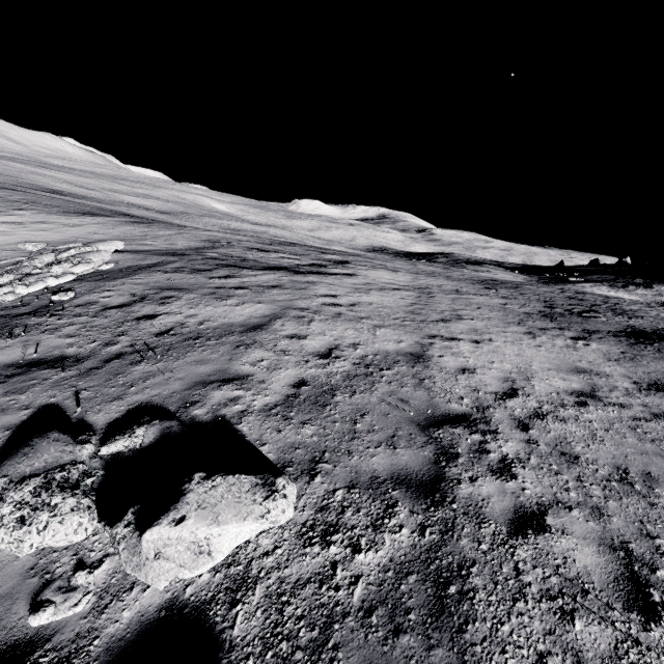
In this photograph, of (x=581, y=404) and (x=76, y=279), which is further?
(x=76, y=279)

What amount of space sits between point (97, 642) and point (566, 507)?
526 cm

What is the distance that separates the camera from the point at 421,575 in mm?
3348

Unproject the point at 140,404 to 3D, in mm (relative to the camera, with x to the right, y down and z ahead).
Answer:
(-3250, 1224, 5637)

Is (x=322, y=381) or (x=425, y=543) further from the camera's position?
(x=322, y=381)

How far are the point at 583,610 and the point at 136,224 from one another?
88.2 ft

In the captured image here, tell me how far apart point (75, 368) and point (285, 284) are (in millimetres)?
7354

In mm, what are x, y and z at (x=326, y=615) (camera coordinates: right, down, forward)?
(-53, 2629, 3076)

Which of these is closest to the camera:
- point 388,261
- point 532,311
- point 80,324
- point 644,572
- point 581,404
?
point 644,572

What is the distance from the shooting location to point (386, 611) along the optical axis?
121 inches

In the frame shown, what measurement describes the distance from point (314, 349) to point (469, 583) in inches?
211

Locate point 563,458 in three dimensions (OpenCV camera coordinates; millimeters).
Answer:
(3683, 2002, 5273)

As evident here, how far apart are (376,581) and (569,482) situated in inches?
129

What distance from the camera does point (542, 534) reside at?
3816 mm

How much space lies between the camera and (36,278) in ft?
35.2

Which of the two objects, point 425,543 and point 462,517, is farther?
point 462,517

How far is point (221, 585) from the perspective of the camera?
10.7 ft

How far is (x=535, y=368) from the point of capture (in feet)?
28.1

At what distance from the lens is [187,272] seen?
1265cm

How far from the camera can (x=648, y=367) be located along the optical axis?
1007cm

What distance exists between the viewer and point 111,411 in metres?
5.46

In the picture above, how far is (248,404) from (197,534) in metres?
2.56

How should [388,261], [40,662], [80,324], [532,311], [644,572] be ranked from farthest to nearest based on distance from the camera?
[388,261], [532,311], [80,324], [644,572], [40,662]
